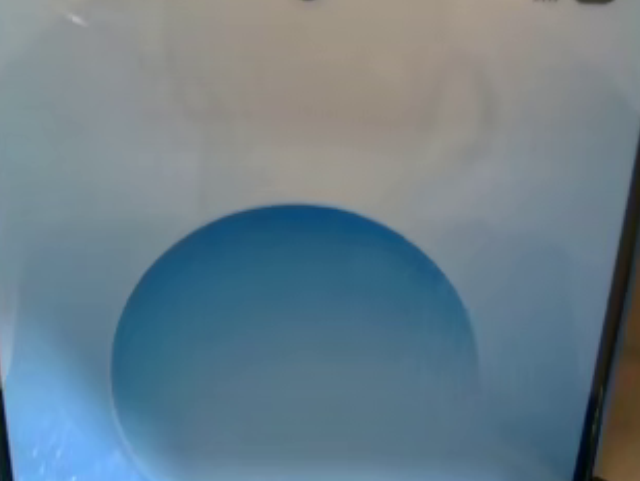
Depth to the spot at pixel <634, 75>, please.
3 in.
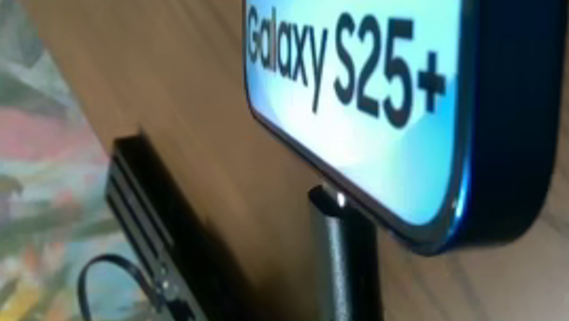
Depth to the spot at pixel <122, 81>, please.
20 in.
